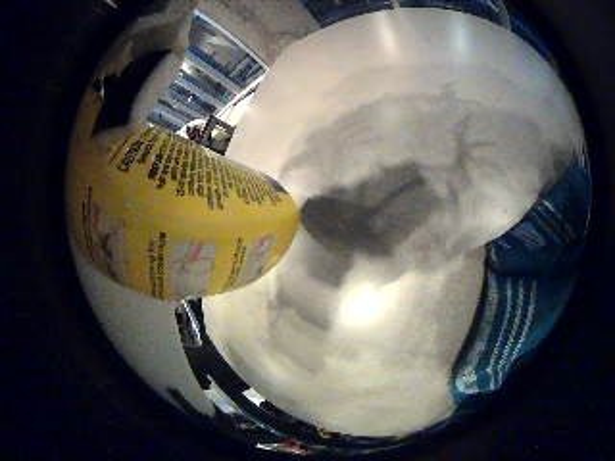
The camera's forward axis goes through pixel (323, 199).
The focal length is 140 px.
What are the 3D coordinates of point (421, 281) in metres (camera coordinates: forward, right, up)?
(0.073, 0.060, -0.058)

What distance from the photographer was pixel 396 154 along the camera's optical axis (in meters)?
0.104

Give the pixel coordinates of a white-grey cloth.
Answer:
(404, 317)

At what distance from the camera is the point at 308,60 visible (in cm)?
23.7

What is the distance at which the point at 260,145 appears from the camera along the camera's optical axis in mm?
211

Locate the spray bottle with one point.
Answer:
(183, 221)

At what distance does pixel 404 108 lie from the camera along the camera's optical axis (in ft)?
0.362

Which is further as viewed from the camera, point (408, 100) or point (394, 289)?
point (408, 100)

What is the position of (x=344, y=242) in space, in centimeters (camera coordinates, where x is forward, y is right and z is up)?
(10.5, 1.3, -3.9)

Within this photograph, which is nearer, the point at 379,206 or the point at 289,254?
the point at 379,206

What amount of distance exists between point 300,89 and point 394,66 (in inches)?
5.84

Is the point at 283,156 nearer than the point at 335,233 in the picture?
No

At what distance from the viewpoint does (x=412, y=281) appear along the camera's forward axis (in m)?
0.076

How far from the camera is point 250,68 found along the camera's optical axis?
1923mm

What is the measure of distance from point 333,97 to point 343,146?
3.19 inches

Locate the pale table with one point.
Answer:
[404, 48]

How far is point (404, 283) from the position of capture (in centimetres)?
7.7

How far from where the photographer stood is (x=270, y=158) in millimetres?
185

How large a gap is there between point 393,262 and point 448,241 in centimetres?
3.9

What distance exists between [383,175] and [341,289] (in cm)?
9.2
